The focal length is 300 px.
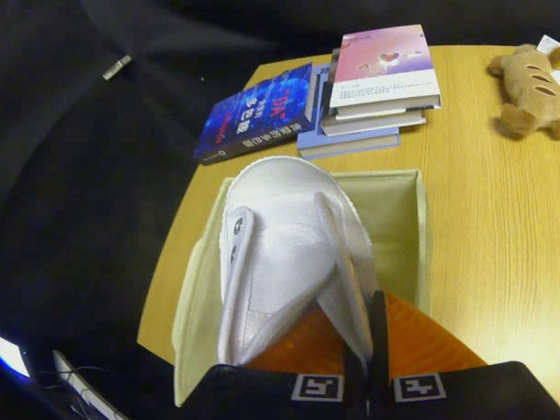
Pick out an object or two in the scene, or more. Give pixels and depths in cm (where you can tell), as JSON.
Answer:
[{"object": "open pale-green storage box", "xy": [407, 220]}, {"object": "blue book", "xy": [254, 114], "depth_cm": 53.7}, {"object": "brown plush toy", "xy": [534, 90], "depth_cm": 28.9}, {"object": "white canvas shoe", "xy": [287, 247]}]

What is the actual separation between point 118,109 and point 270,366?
37.65 inches

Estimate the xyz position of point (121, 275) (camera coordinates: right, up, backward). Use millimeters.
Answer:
(-514, -242, -840)

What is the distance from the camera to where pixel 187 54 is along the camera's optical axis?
2.617ft

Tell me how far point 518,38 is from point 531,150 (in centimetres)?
41.1

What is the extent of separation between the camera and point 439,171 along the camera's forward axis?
0.381 m

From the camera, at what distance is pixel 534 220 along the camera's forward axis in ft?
0.924

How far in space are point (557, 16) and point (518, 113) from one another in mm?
425

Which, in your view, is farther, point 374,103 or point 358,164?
point 358,164

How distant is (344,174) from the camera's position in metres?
0.244

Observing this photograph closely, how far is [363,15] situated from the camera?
1.767ft

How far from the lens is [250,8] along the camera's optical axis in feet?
1.991

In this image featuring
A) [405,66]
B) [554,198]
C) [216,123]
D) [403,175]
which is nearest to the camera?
[403,175]

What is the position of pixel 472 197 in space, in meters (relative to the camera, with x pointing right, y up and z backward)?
(0.251, 0.015, -0.340)

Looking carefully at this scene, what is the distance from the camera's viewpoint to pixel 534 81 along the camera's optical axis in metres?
0.292

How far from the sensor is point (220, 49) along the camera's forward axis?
2.520ft

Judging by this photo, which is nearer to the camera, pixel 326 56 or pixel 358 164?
pixel 358 164

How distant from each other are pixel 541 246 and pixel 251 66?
87.7cm
